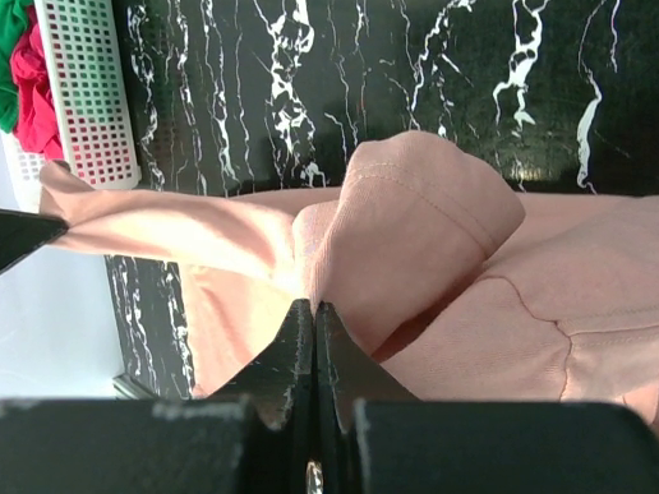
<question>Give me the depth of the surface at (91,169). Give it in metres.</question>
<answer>0.602 m</answer>
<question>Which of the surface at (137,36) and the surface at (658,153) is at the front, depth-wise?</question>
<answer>The surface at (658,153)</answer>
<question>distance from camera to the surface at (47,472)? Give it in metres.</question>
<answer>0.031 m</answer>
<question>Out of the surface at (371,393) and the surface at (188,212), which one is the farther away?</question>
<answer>The surface at (188,212)</answer>
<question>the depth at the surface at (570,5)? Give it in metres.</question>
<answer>0.273 m</answer>
